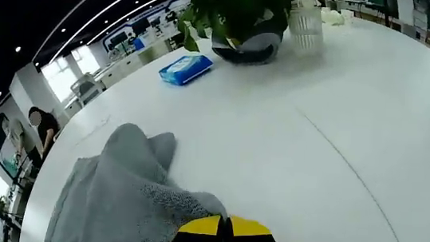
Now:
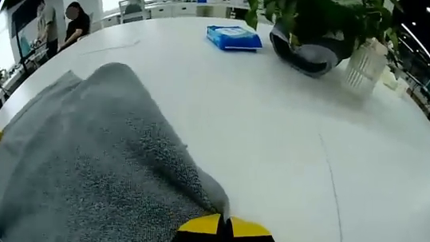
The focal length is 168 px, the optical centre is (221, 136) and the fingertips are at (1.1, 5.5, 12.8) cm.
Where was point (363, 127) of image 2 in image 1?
[335, 77]
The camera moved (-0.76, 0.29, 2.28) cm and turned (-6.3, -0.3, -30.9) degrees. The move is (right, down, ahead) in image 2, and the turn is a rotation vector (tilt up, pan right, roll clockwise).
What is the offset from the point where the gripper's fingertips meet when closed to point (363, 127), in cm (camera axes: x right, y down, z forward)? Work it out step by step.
Same point in image 1: (335, 77)
Lens distortion: too large to triangulate
Depth by eye ≈ 22.0 cm
Right of the camera ≈ 25.1 cm
Down from the camera ≈ -1.7 cm
From the fingertips = (right, down, depth) − fingertips = (25.1, -1.7, 22.0) − (1.1, 5.5, 12.8) = (24.0, -7.2, 9.2) cm
Would closing now pinch that exact spot? no
